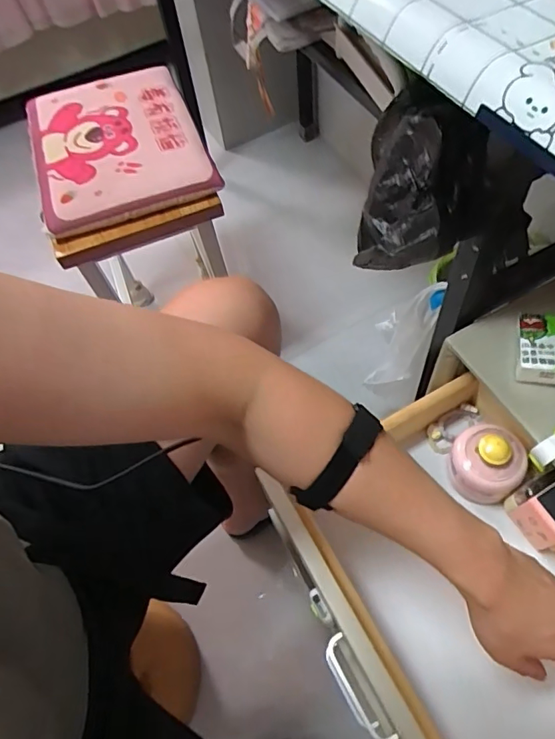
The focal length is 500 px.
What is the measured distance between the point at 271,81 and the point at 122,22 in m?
0.849

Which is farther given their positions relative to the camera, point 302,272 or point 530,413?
point 302,272

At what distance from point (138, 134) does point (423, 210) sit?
515mm

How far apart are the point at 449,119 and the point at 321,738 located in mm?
844

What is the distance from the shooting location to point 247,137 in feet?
5.121

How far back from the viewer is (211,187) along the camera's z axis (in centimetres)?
70.3

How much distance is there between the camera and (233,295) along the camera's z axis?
0.547m

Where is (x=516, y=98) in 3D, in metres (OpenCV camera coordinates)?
(0.156, -0.177, 0.323)

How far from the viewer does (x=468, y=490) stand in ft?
1.821

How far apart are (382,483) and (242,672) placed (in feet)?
2.107

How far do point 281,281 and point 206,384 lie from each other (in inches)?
39.84

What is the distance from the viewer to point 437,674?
524mm

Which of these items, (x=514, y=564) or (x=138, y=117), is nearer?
(x=514, y=564)

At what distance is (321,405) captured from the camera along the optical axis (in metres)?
0.334

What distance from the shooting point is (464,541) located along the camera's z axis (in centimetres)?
36.7

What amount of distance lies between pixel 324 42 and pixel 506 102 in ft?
1.332

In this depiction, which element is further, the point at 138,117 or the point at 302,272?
the point at 302,272

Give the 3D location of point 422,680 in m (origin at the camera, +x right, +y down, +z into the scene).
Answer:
(0.156, 0.334, 0.526)

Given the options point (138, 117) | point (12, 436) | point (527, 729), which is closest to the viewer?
point (12, 436)

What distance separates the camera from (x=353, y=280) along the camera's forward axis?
4.012ft

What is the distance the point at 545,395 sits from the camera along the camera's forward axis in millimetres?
525

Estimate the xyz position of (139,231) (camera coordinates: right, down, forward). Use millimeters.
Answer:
(-192, -193, 710)

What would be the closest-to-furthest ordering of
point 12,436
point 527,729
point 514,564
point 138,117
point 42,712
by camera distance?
point 12,436 < point 42,712 < point 514,564 < point 527,729 < point 138,117
